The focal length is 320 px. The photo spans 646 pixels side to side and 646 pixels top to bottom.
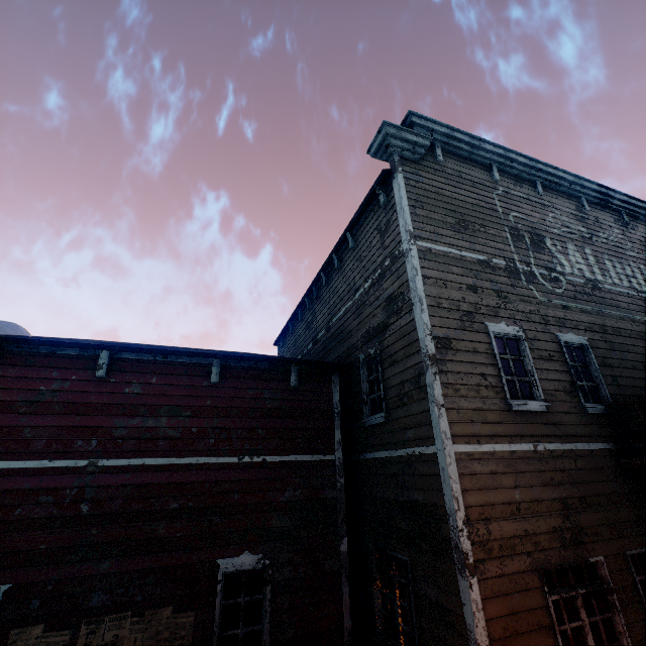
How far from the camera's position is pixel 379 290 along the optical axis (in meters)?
7.63

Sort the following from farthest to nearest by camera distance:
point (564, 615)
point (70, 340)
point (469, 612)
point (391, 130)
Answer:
1. point (391, 130)
2. point (70, 340)
3. point (564, 615)
4. point (469, 612)

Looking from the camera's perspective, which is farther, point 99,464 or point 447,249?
point 447,249

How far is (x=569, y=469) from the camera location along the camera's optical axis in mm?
5738

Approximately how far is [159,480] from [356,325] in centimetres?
548

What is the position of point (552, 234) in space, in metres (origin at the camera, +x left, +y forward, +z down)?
(-6.30, 8.87, -2.42)

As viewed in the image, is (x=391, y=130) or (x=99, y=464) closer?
(x=99, y=464)

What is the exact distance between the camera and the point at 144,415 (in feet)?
20.8

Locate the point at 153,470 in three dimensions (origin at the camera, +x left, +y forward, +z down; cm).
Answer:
(316, 603, 276)

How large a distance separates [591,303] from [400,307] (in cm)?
542

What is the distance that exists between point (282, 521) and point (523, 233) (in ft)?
29.1

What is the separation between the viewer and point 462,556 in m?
4.45

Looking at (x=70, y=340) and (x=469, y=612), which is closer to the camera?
(x=469, y=612)

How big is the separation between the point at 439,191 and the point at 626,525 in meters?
7.51

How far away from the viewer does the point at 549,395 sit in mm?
6316

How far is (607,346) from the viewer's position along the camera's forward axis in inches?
300

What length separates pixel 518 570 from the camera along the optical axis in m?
4.65

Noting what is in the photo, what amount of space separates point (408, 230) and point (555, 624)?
6.70m

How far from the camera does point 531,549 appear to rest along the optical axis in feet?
15.9

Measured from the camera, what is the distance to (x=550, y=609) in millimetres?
4559

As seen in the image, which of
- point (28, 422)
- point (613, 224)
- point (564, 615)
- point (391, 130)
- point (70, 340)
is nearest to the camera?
point (564, 615)

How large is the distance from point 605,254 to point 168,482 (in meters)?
12.7

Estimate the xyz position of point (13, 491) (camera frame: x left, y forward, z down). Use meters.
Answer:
(5.07, 5.29, 2.75)
